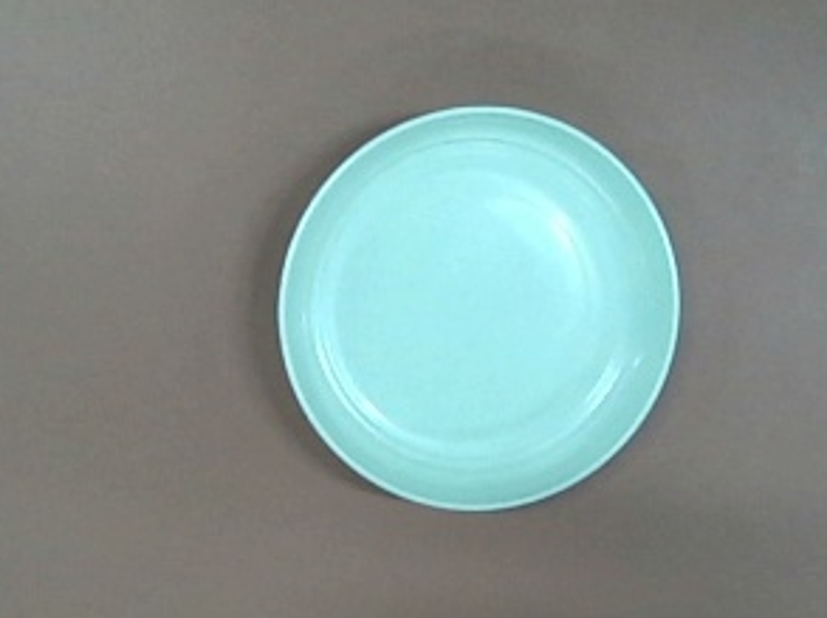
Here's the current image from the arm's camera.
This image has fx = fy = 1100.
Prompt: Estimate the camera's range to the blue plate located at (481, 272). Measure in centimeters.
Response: I'd say 55.0 centimeters.

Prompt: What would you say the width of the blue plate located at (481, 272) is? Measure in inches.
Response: Around 7.7 inches, I'd say.

